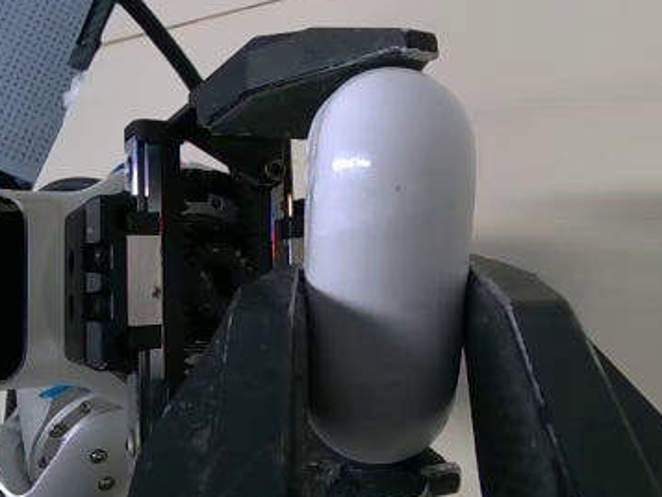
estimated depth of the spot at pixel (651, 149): 0.23m
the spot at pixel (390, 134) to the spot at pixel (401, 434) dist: 0.04m
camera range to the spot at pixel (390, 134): 0.09m
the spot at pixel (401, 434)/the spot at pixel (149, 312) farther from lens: the spot at pixel (149, 312)
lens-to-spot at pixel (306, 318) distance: 0.09m
